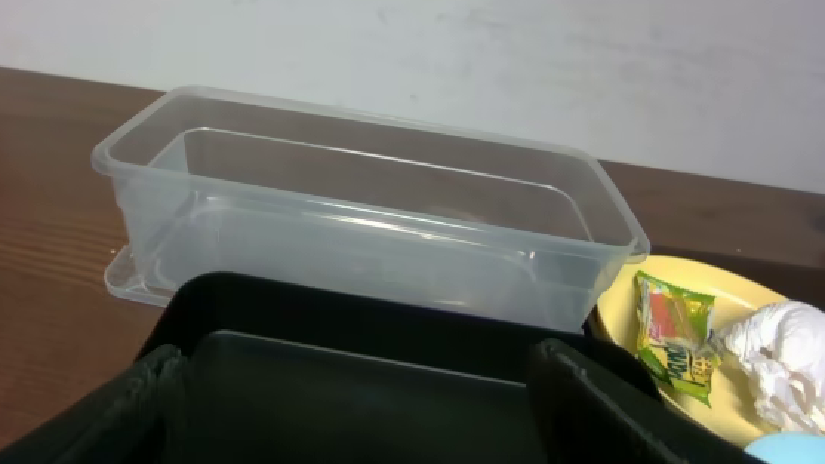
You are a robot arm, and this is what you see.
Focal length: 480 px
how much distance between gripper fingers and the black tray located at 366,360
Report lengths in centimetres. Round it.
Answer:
Something like 22 cm.
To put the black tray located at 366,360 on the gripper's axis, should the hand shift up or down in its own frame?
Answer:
It's down.
